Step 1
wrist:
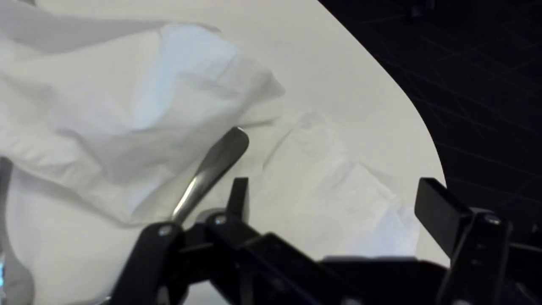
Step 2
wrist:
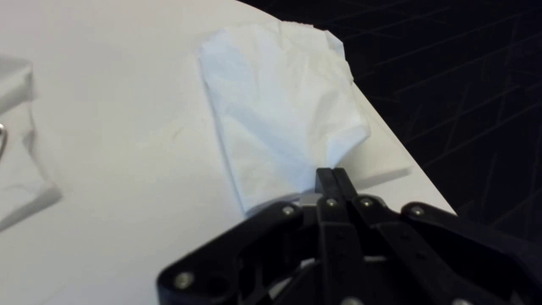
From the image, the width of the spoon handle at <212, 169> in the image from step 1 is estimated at 0.015 m.
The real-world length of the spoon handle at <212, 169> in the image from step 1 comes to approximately 0.064 m.
